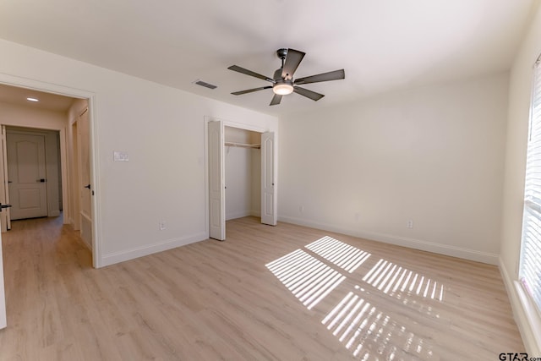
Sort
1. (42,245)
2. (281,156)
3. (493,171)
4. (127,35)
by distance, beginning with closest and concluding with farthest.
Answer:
(127,35), (493,171), (42,245), (281,156)

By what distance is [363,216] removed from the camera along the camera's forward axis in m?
4.30

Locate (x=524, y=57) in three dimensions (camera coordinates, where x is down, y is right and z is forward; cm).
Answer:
(-120, 249, 224)

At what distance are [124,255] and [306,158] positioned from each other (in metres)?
3.76

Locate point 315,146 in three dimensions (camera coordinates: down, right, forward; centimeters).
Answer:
(-73, 98, 494)

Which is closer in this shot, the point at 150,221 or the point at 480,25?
the point at 480,25

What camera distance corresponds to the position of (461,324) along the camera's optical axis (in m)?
1.93

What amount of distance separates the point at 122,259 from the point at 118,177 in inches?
45.3

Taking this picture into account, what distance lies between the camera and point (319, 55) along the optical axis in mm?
2588

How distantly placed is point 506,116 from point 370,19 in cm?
251

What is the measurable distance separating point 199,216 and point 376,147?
3.42 metres

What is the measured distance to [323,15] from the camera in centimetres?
193

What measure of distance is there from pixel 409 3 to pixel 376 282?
8.94 ft

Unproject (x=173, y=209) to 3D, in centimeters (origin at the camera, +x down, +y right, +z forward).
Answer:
(48, -160, 378)

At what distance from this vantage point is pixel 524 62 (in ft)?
7.35

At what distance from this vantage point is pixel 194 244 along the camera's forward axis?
391 centimetres

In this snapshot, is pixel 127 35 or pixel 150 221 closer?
pixel 127 35

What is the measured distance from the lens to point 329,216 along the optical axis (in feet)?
15.7

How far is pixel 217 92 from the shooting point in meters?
3.87

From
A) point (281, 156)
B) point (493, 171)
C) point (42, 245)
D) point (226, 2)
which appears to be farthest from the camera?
point (281, 156)

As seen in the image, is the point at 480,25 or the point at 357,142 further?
the point at 357,142

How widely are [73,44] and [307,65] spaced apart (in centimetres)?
258

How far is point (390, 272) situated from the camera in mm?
2902
